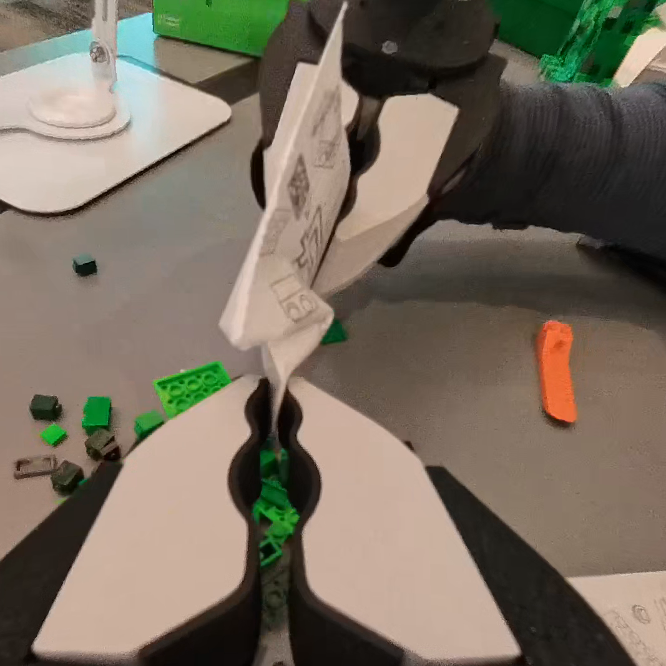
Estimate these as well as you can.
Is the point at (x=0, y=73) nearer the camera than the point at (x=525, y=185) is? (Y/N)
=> N.
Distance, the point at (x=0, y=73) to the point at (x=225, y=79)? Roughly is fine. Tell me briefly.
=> About 8 in apart.
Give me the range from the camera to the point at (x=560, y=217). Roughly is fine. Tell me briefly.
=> About 13 in.
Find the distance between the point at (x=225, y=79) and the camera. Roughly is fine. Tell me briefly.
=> Depth: 20 in.
